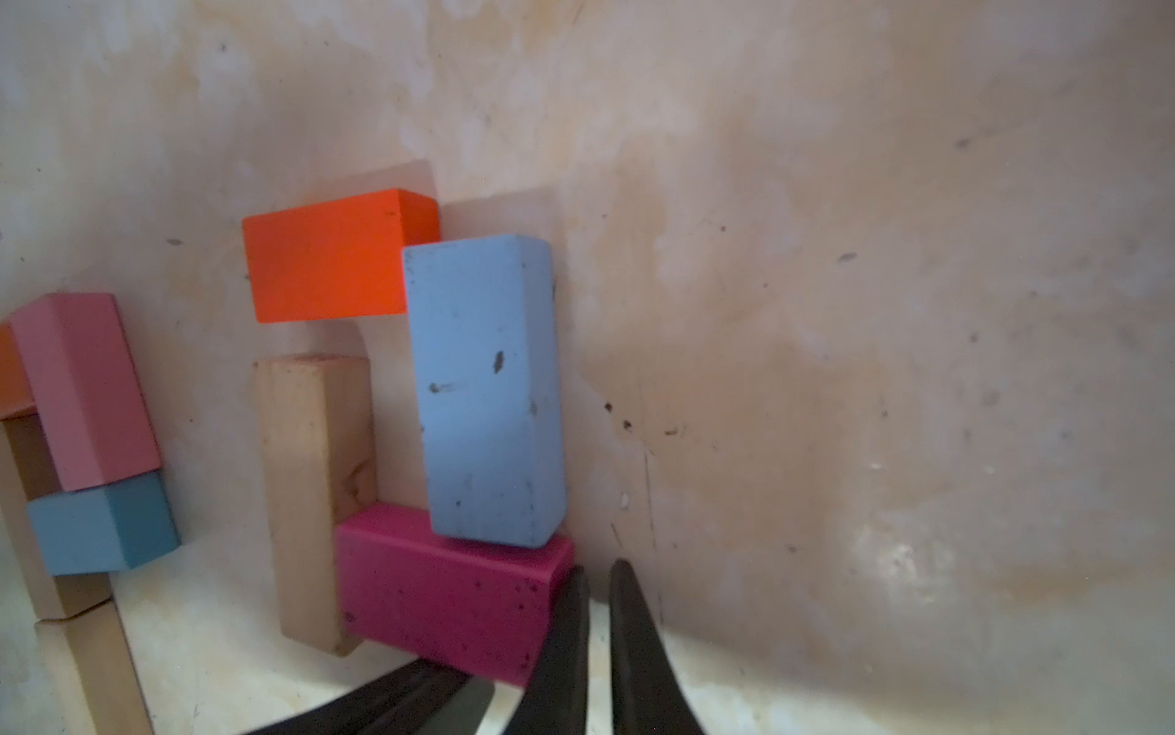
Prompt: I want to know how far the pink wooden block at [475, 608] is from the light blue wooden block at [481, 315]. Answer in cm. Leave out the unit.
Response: 6.2

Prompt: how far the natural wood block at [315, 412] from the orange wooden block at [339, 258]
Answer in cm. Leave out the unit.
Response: 3.7

